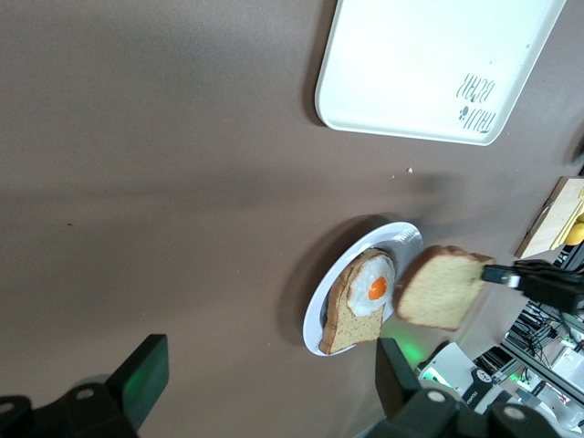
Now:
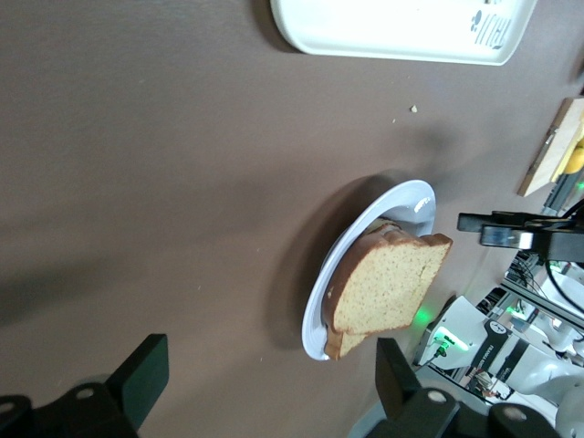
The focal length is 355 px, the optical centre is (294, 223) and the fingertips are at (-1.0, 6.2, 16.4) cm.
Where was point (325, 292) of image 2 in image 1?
[325, 295]
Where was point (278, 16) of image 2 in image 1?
[317, 106]
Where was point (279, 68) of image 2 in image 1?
[313, 135]
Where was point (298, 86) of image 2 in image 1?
[324, 147]
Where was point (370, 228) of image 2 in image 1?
[366, 254]
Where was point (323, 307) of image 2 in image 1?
[322, 309]
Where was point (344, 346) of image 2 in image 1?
[335, 345]
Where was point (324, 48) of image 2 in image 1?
[344, 126]
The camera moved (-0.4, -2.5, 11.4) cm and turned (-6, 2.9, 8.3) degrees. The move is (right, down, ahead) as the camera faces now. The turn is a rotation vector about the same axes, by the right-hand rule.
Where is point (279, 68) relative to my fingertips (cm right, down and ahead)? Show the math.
In image 1: (313, 135)
Lens distortion: small
Corrected for the turn = (313, 135) rotated by (6, -2.9, -8.3) degrees = (279, 94)
Disparity in y = 94 - 68 = 26 px
Pixels from centre = 94 - 223 = -129 px
Depth = (focal length * move down - pixels from centre * move ahead) / disparity = (355 * (-2.5) - (-129) * 11.4) / 26 = (-887.5 - (-1470.6)) / 26 = 583.1 / 26 = 22.4 cm
Right of the camera = (x - centre x) * depth / focal length = (279 - 294) * 22.4 / 355 = -0.9 cm
Down from the camera = (y - centre y) * depth / focal length = (68 - 223) * 22.4 / 355 = -9.8 cm
From the fingertips = (right, down, depth) - fingertips = (-0.9, -9.8, 22.4) - (-1.0, 6.2, 16.4) = (0.1, -16.0, 6.0) cm
Between the fingers? no
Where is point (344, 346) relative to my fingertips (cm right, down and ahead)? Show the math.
In image 1: (335, 345)
Lens distortion: small
Corrected for the turn = (335, 345) rotated by (6, -2.9, -8.3) degrees = (330, 299)
Disparity in y = 299 - 346 = -47 px
Pixels from centre = 299 - 223 = 76 px
Depth = (focal length * move down - pixels from centre * move ahead) / disparity = (355 * (-2.5) - 76 * 11.4) / (-47) = (-887.5 - 866.4) / (-47) = -1753.9 / (-47) = 37.3 cm
Right of the camera = (x - centre x) * depth / focal length = (344 - 294) * 37.3 / 355 = 5.3 cm
Down from the camera = (y - centre y) * depth / focal length = (346 - 223) * 37.3 / 355 = 12.9 cm
From the fingertips = (right, down, depth) - fingertips = (5.3, 12.9, 37.3) - (-1.0, 6.2, 16.4) = (6.3, 6.7, 20.9) cm
Between the fingers? no
